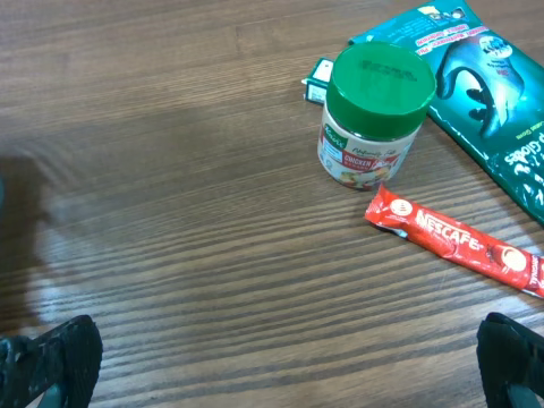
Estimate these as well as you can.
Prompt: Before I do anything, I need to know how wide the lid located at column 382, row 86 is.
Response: About 6.1 centimeters.

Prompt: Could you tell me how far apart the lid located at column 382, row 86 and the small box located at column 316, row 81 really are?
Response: Approximately 9.6 centimeters.

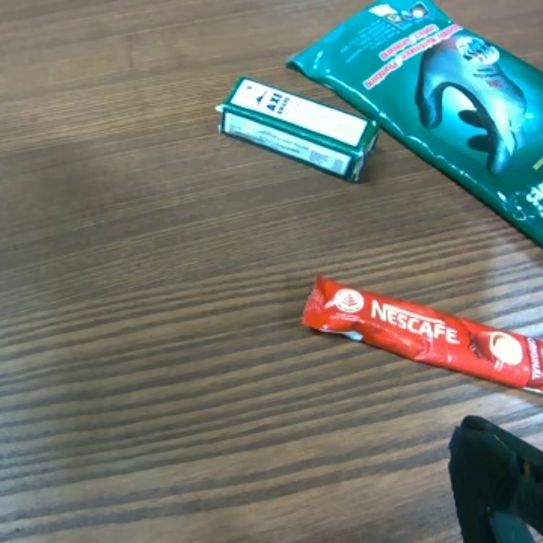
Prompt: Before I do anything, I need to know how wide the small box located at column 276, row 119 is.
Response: About 3.7 centimeters.

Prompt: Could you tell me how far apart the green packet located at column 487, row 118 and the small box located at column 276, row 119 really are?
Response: Approximately 14.5 centimeters.

